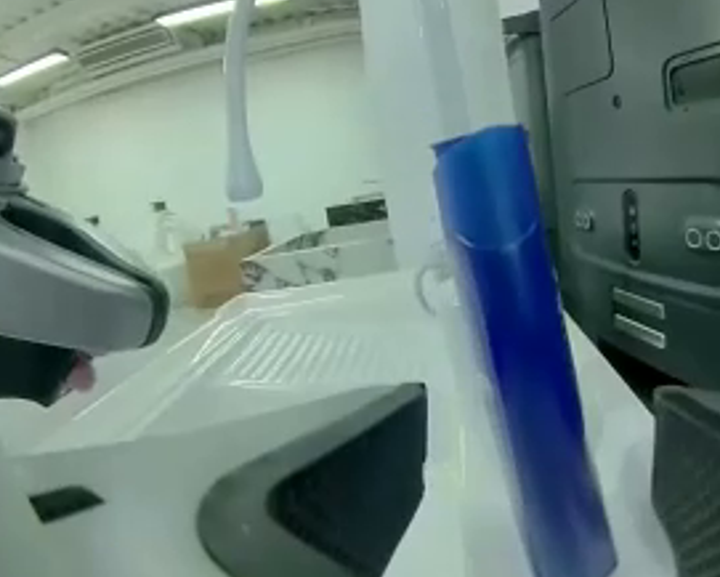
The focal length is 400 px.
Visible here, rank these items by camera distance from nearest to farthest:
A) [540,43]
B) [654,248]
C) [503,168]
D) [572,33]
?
1. [503,168]
2. [654,248]
3. [572,33]
4. [540,43]

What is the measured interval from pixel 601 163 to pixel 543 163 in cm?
21.8

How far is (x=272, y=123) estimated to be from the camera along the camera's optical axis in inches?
169.86

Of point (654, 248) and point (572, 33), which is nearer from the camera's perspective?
point (654, 248)

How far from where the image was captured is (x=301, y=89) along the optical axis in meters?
4.147

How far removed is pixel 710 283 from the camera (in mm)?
294

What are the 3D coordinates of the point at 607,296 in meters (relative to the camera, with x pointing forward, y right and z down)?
(0.487, 0.332, 0.024)

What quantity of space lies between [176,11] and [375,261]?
3485mm

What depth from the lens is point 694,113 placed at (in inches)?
10.05

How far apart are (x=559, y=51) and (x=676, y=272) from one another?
1.203 feet

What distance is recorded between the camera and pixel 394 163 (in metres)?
0.660

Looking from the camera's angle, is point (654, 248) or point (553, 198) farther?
point (553, 198)

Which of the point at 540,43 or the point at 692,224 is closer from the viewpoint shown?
the point at 692,224

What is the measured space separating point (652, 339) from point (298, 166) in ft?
14.047

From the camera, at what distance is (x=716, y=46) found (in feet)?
0.682

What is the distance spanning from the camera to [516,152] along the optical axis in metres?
0.099

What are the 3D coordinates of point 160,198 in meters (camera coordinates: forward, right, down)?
(4.857, -2.381, -0.948)

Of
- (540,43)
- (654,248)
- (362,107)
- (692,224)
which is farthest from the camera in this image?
(362,107)

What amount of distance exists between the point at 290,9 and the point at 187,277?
114.66 inches

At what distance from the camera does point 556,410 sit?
105mm

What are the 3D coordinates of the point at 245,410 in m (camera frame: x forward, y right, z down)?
(0.447, -0.120, 0.126)

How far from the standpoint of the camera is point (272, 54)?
413.1cm

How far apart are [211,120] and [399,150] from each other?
4.552 metres
